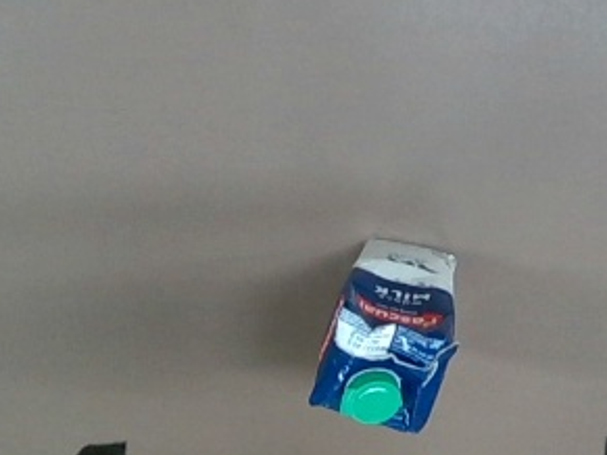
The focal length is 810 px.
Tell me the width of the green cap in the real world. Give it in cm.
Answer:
3.3 cm
